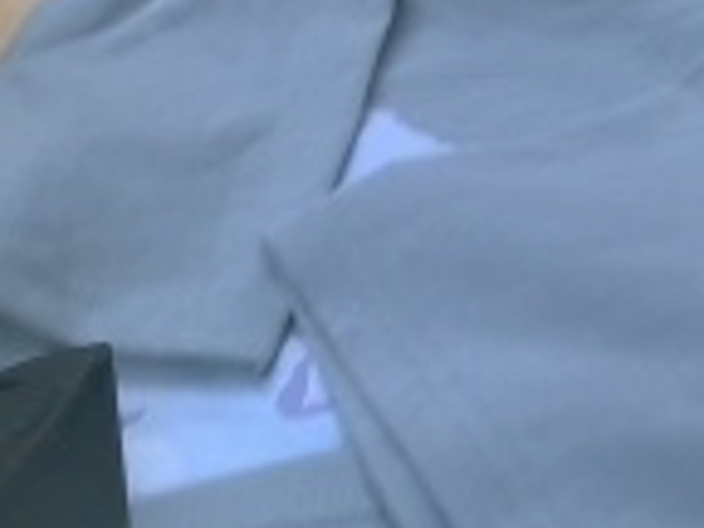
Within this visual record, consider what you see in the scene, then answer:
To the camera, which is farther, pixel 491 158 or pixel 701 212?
pixel 491 158

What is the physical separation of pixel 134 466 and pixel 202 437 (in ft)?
0.05

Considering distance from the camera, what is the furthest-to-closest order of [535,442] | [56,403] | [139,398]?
[139,398] > [535,442] > [56,403]

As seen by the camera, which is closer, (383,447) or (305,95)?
(383,447)

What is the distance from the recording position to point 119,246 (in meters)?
0.26

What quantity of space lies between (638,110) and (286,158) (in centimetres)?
9.0

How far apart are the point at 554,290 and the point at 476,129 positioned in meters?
0.06

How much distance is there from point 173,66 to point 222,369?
0.12 metres

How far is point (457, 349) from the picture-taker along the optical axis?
8.71 inches

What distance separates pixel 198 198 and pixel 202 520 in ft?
0.31

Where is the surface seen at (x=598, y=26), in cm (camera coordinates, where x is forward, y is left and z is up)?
(28.7, -6.7, 6.4)

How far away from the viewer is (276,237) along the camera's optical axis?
0.25 meters

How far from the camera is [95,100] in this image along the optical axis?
0.30 m

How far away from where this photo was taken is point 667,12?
0.924 ft

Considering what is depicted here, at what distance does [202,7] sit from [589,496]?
0.663ft

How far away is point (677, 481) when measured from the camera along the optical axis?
0.19 metres

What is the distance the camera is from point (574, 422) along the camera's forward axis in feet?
0.67

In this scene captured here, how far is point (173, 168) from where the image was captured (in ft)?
0.91

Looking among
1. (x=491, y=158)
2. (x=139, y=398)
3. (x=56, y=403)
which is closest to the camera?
(x=56, y=403)

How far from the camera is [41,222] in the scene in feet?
0.81

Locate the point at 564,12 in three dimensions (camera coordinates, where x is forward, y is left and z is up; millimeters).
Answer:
(293, -59, 69)

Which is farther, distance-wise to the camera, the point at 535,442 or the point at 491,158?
the point at 491,158

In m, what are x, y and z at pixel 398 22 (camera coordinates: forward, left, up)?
(0.310, -0.014, 0.069)
